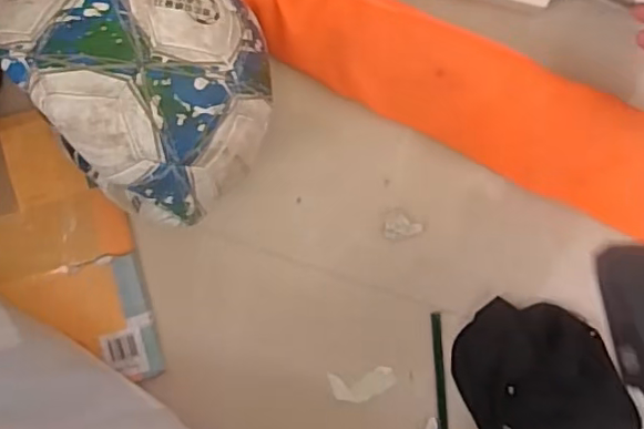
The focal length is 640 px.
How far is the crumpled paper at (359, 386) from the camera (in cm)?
54.4
